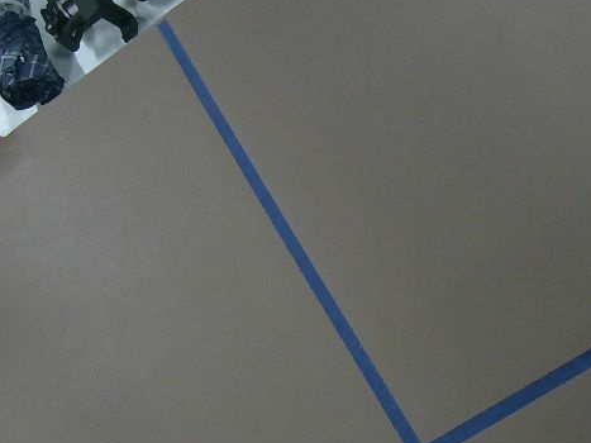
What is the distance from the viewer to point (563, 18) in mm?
405

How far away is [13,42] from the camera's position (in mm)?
610

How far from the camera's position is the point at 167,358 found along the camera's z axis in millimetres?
445

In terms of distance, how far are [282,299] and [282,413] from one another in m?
0.080

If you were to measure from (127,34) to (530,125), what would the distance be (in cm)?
41.5

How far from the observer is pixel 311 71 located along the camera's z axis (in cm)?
45.4

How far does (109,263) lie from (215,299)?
0.319 ft

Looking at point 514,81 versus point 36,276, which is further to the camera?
point 36,276

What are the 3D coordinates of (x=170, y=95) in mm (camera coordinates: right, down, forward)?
(-101, -102, 488)

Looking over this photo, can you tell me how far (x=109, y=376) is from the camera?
457 mm

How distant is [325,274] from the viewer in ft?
1.379

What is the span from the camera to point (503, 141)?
15.77 inches

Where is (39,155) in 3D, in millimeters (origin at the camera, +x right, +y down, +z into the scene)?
(-217, -56, 515)

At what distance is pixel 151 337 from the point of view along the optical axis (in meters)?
0.452

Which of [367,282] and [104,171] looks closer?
[367,282]

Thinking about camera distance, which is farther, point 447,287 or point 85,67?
point 85,67

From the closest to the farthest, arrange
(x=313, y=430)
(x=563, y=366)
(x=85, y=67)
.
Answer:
(x=563, y=366), (x=313, y=430), (x=85, y=67)

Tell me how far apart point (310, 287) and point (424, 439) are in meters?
0.129

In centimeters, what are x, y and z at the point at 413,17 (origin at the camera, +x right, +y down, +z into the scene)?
(8.7, -15.0, 43.8)

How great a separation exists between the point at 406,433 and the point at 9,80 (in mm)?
496

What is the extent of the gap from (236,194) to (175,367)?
0.138 meters

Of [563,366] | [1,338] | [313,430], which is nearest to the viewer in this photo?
[563,366]

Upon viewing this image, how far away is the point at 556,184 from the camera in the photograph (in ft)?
1.261
